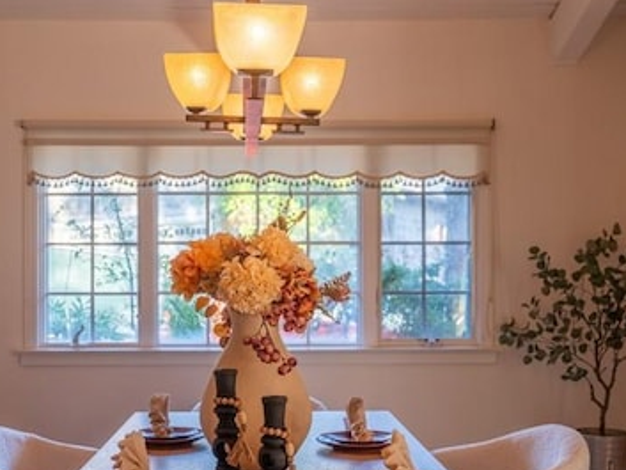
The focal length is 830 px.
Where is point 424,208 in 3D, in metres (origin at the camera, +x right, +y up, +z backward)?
(0.57, 0.13, -4.34)

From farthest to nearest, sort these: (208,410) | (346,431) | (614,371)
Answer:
(614,371)
(346,431)
(208,410)

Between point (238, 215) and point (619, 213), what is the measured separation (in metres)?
1.92

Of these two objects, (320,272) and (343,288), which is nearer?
(343,288)

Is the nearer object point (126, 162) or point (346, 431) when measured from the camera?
point (346, 431)

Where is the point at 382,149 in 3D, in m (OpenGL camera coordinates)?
(0.34, 0.42, -4.25)

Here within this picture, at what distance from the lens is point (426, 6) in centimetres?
419

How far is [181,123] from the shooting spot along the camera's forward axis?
4.15 metres

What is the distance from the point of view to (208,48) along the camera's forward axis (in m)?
4.22

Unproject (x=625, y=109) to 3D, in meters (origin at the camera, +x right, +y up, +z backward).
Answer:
(1.55, 0.62, -4.35)

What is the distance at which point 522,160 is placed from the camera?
14.1 feet

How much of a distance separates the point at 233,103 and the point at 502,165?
6.13 ft

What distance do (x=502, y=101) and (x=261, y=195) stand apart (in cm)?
129

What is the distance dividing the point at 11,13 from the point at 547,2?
2607 millimetres

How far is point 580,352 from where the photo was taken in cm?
412

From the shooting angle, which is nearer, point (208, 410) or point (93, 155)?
point (208, 410)

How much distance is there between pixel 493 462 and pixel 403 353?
1.61m

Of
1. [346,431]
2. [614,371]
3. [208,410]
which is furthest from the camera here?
[614,371]

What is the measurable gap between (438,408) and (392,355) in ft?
1.16

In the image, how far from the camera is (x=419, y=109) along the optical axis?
4268 millimetres

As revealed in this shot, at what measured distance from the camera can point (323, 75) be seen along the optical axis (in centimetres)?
254

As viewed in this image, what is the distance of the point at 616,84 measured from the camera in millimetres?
4350

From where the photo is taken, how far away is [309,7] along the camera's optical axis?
4124 millimetres
